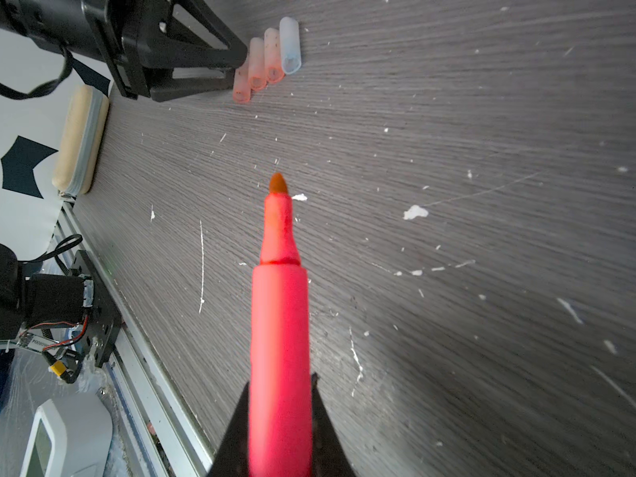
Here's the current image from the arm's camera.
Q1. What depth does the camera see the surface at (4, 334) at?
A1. roughly 23.5 cm

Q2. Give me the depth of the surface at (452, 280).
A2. roughly 13.1 cm

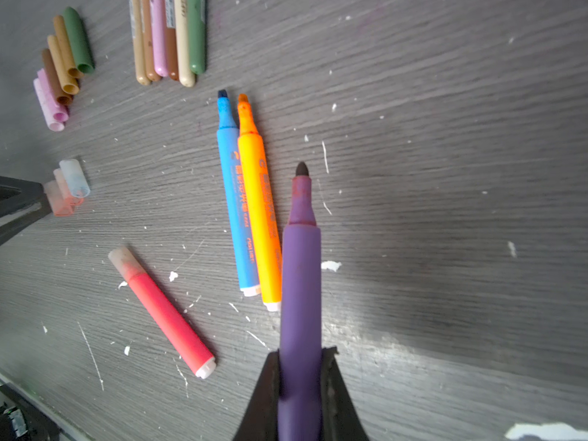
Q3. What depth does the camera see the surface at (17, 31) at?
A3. roughly 31.9 cm

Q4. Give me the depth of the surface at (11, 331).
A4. roughly 40.1 cm

